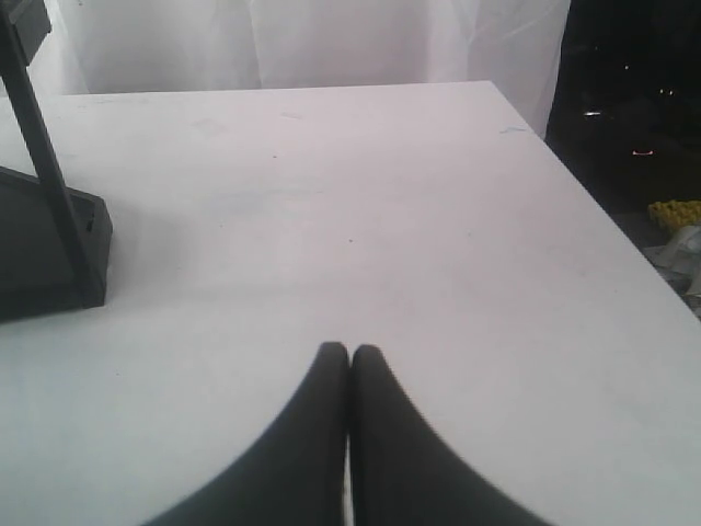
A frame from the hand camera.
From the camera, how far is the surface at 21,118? Around 11.2 inches
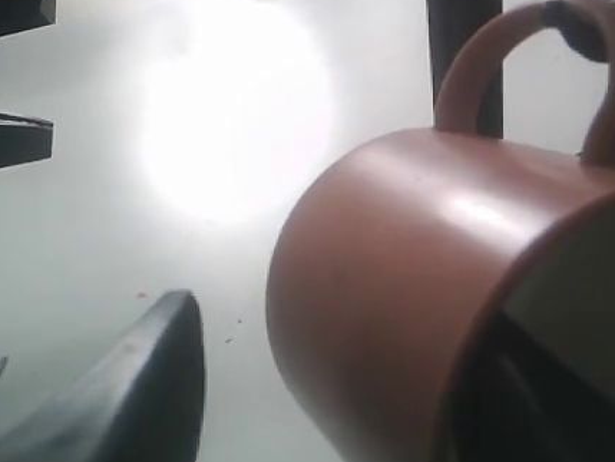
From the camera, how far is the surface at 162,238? Around 20.7 inches
